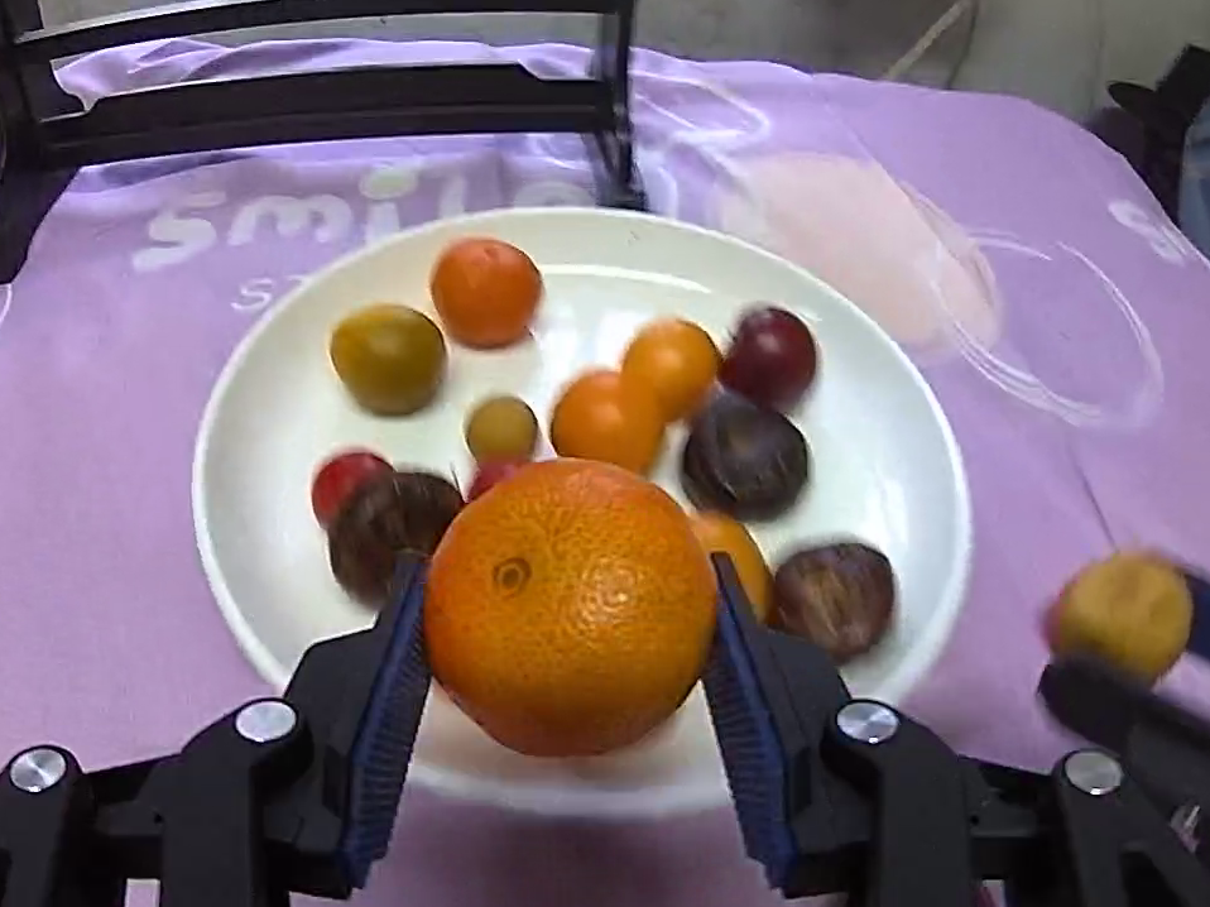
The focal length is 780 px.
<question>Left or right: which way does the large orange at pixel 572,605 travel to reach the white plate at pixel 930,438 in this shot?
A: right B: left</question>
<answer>A: right</answer>
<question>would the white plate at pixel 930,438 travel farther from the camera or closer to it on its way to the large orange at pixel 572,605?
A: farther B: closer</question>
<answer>B: closer</answer>
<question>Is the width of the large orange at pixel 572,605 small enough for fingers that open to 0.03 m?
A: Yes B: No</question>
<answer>B: No</answer>
